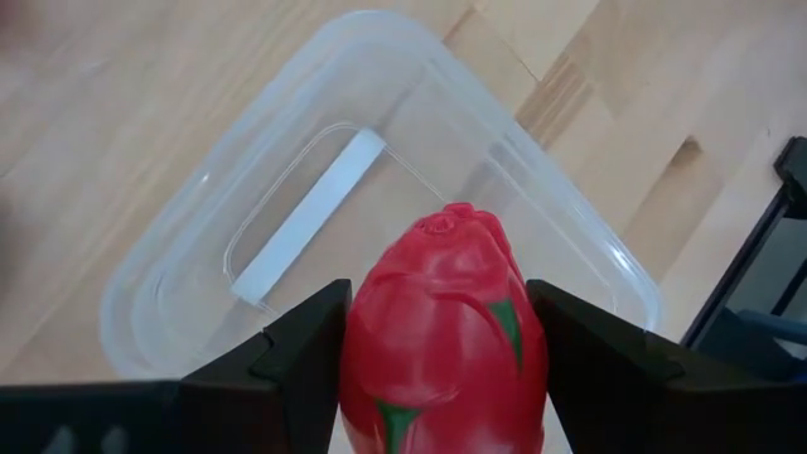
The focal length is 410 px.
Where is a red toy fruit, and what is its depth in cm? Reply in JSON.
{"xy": [444, 382], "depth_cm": 7.4}
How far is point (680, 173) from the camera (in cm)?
23.0
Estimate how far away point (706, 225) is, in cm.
24.4
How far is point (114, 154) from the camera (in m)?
0.136
